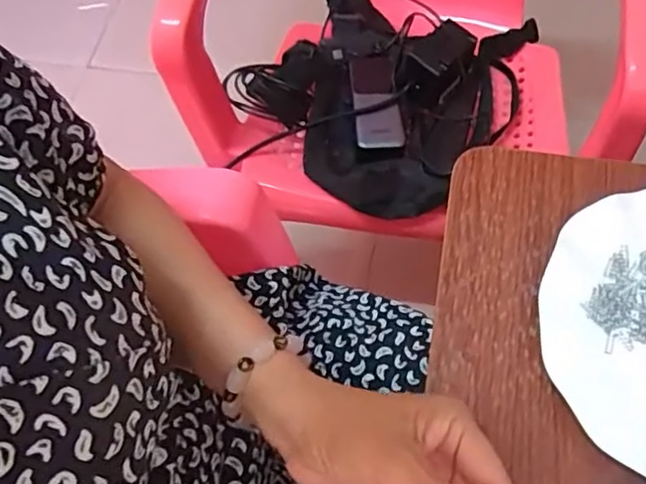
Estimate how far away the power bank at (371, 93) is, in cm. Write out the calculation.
Edges: (372, 56), (382, 148)
Physical span ~ 10.6 cm
Apparent span = sqrt((382 - 372)**2 + (148 - 56)**2) = 93 px
Focal length ~ 620 px
Depth = focal length * physical span / apparent span = 620 * 10.6 / 93 = 70.7 cm
